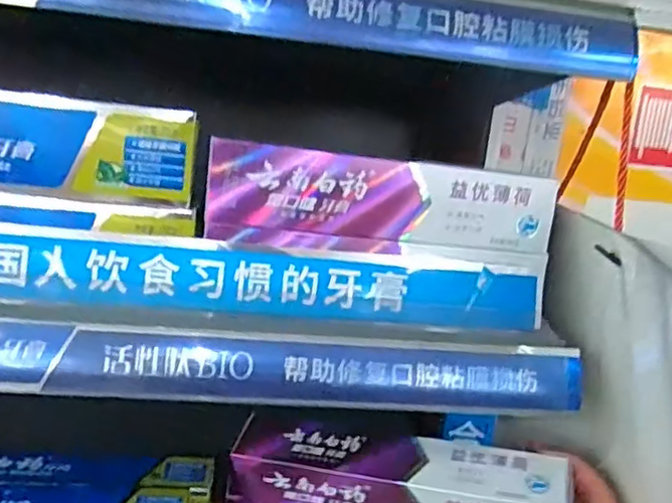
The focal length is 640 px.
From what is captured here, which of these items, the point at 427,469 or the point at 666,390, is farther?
the point at 427,469

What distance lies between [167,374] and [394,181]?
0.17 m

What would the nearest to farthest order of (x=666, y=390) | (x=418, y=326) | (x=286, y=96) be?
(x=666, y=390)
(x=418, y=326)
(x=286, y=96)

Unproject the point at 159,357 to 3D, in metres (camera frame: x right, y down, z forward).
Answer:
(-0.098, 0.059, 0.352)

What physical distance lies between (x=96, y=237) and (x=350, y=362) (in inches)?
6.36

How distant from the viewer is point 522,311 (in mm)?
401

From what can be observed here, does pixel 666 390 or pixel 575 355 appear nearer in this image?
pixel 666 390

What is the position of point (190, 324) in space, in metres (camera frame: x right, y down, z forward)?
(-0.083, 0.042, 0.365)

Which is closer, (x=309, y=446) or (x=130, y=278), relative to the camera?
(x=130, y=278)

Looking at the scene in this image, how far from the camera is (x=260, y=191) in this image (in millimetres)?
368

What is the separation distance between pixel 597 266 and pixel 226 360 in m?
0.23

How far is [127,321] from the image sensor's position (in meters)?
0.36

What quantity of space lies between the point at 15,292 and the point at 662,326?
13.89 inches

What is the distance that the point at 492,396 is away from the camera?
37.8 centimetres

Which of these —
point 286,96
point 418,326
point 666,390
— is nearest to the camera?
point 666,390

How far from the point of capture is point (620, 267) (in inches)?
14.81

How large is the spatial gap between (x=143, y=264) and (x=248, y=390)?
9.4cm

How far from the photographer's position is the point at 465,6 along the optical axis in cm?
33.3

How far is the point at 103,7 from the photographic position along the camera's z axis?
30.9 centimetres

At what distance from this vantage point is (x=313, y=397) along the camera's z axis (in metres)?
0.36

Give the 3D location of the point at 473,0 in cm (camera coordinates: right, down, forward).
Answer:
(7.2, -13.2, 33.4)

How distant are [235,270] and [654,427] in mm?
255

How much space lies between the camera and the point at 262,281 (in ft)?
1.23
